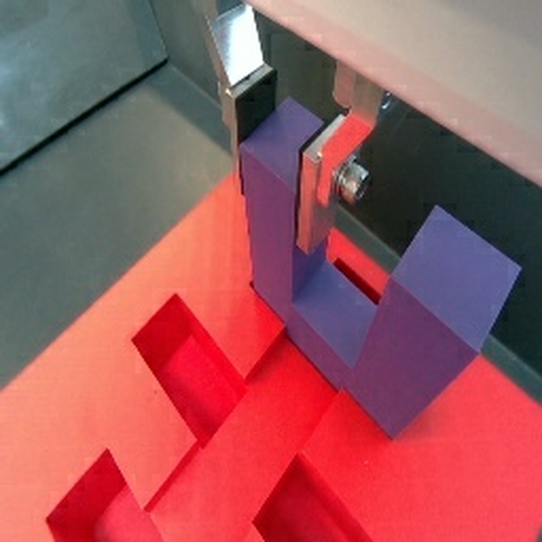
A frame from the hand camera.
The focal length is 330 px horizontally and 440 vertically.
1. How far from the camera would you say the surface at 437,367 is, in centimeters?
Around 11.3 cm.
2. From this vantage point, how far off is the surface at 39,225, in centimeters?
30.4 cm from the camera.
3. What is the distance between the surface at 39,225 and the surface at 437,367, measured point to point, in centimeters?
About 33.5 cm.
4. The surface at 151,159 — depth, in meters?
About 0.337 m.
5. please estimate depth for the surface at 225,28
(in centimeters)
I'd estimate 12.0 cm.
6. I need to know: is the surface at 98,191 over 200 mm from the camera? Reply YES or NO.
YES.
